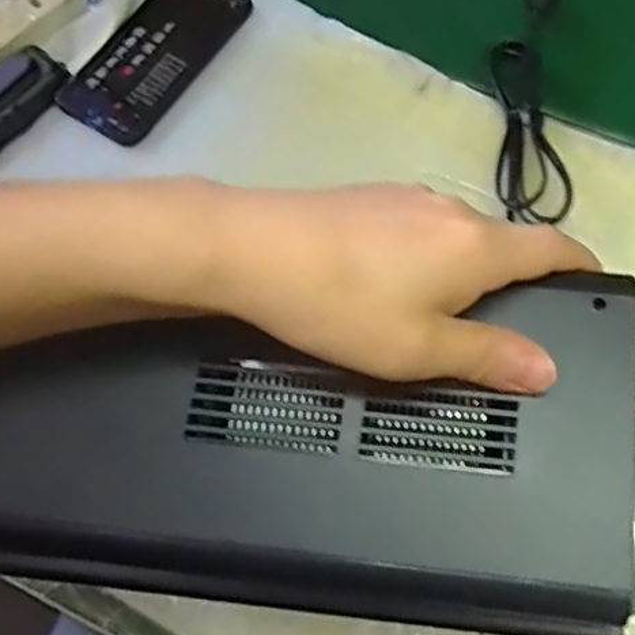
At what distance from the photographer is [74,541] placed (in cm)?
30.9

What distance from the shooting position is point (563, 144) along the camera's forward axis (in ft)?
1.679

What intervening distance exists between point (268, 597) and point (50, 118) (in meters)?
0.428

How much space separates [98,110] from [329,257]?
1.290ft

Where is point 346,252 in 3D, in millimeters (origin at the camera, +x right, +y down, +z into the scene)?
(10, -22, 256)

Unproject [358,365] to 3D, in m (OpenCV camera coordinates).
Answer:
(0.014, 0.016, 0.259)

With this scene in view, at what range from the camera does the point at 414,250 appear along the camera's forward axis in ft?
0.844

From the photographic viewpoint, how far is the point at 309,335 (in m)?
0.255

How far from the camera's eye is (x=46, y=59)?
600 mm

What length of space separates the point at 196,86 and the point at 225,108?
1.26 inches

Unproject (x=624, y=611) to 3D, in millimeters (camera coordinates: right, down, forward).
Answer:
(108, 102, 262)

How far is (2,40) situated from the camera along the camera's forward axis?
0.624m

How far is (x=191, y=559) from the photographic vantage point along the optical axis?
0.296 metres

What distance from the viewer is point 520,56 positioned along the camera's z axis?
547 millimetres

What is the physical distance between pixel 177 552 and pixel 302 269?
0.390 ft

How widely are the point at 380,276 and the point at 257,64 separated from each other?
0.379m

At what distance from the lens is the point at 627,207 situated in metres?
0.485

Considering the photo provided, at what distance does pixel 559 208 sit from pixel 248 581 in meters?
0.308
